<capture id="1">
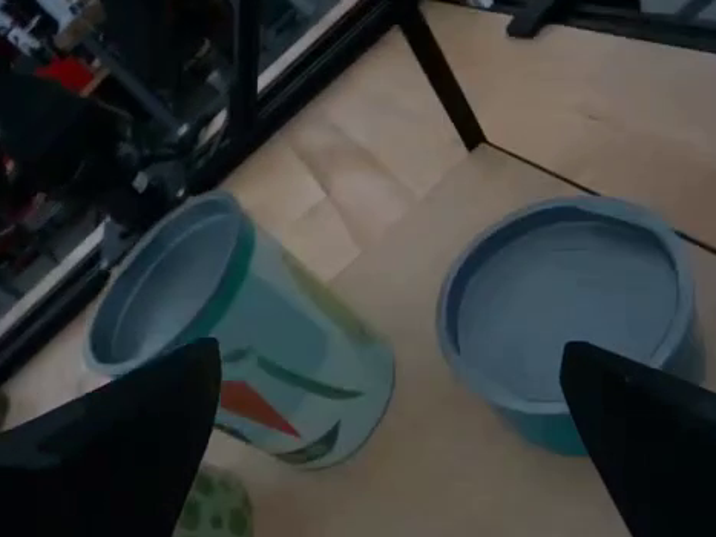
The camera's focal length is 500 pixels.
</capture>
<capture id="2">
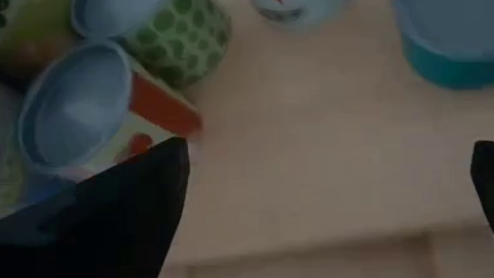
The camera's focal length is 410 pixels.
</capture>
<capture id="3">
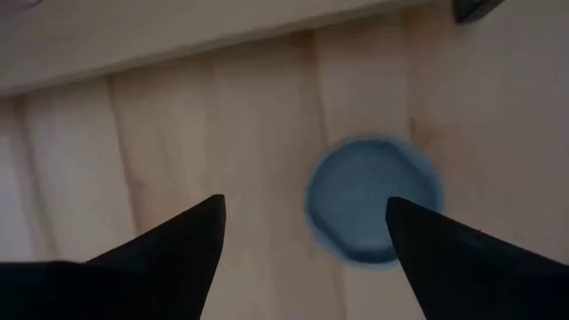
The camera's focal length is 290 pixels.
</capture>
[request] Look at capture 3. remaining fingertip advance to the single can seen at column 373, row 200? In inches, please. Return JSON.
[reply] {"result_in": 1.5}
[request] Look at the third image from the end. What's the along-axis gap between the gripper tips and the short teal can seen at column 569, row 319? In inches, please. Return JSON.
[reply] {"result_in": 1.1}
